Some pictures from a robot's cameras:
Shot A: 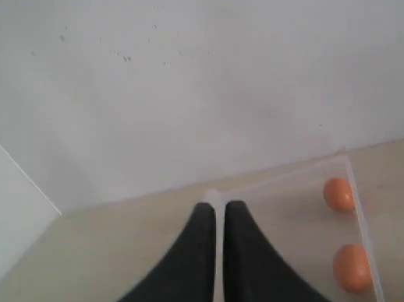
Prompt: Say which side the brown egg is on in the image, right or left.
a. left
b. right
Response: b. right

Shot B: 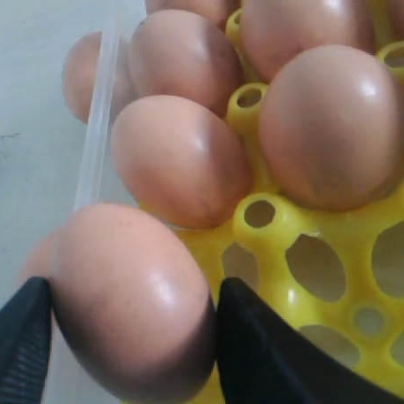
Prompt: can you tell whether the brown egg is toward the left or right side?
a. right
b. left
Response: b. left

